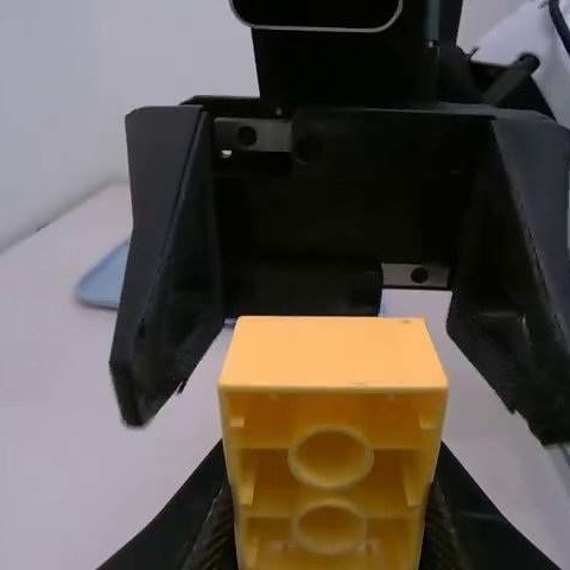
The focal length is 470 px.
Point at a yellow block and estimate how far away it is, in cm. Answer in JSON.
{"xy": [331, 358], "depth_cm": 6.8}
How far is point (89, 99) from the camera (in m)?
0.811
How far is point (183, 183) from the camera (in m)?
0.097
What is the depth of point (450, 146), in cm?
12.7
